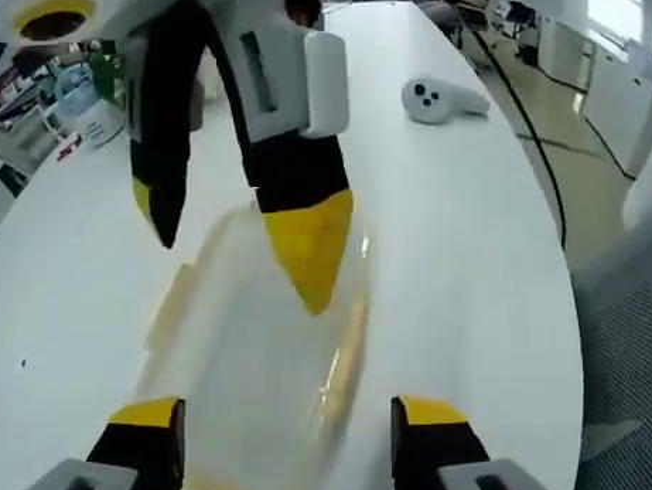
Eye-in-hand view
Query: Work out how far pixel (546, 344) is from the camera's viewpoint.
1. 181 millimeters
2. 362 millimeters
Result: 1.
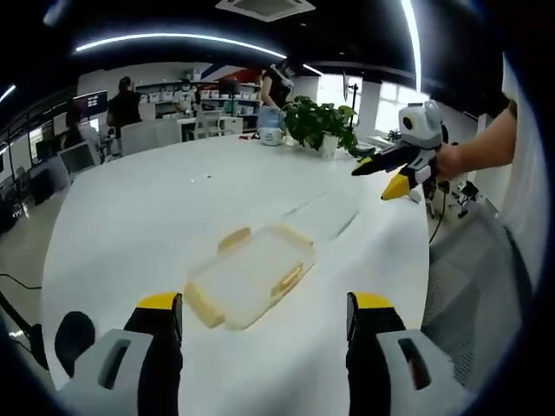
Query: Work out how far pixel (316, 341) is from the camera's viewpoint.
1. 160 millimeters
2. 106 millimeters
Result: 1.
